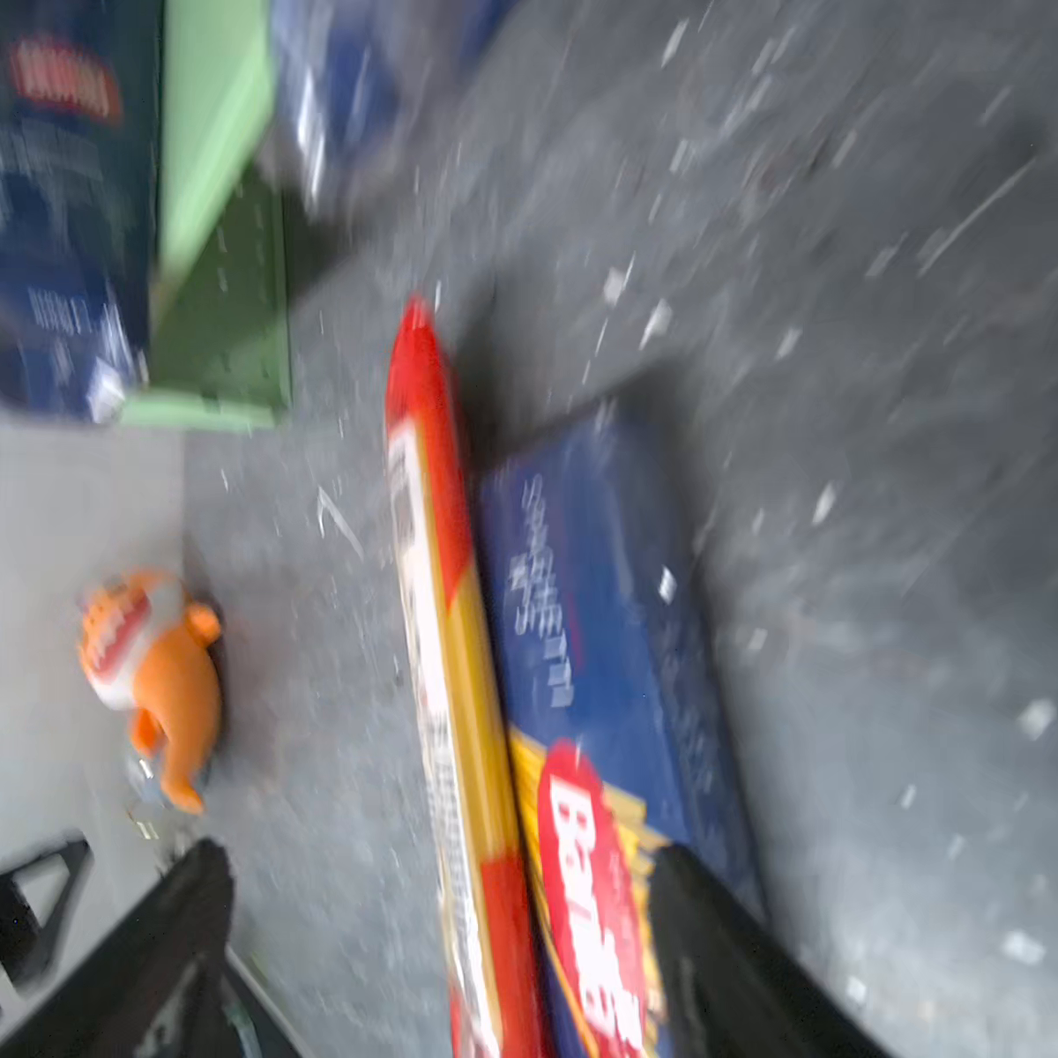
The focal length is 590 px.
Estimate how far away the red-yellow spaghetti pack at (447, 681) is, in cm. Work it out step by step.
Physical size ≈ 2.9 cm
Opposite edges: (415, 686), (494, 676)
Size in the image = √((494 - 415)² + (686 - 676)²) = 80 px
Depth = focal length × physical size / size in the image = 590 × 2.9 / 80 = 21.4 cm
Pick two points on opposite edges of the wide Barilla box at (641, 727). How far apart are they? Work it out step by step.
Physical size ≈ 6.8 cm
Opposite edges: (510, 748), (721, 715)
Size in the image = √((721 - 510)² + (748 - 715)²) = 214 px
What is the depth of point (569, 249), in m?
0.24
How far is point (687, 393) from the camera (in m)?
0.20
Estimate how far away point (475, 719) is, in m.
0.20
